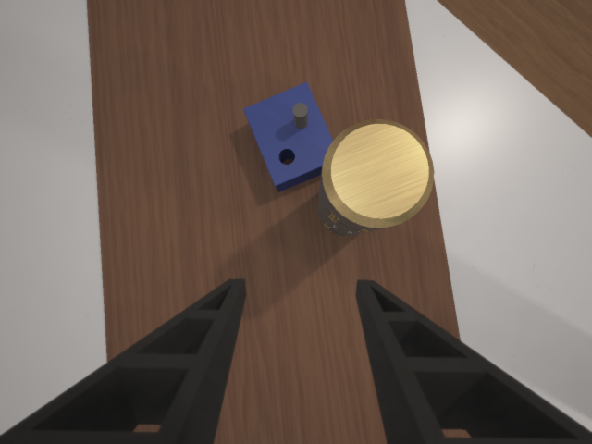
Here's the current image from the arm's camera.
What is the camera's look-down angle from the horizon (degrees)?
84 deg
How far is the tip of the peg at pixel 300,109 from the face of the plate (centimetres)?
2.3cm
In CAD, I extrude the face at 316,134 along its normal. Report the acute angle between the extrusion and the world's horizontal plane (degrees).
90 deg
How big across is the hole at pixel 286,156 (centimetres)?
1.4cm
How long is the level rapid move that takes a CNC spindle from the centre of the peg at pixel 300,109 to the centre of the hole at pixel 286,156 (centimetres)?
3.2cm
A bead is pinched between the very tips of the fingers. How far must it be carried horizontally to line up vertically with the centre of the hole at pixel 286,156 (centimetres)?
8.9cm
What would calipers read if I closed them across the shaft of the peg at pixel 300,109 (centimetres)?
1.2cm
